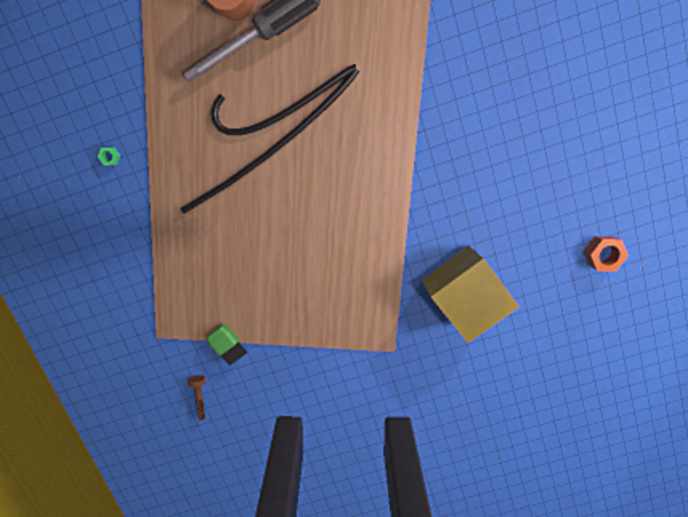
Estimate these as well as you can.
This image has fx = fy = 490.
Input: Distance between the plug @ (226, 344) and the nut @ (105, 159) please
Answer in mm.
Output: It's about 173 millimeters.
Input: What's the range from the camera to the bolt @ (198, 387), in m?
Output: Roughly 0.422 meters from the viewpoint.
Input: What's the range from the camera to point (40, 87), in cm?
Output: 37.0 centimeters.
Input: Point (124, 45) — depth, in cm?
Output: About 36.4 centimeters.
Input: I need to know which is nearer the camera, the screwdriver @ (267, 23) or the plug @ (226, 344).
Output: Pretty sure it's the screwdriver.
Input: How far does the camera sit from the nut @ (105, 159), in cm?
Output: About 37.9 centimeters from the camera.
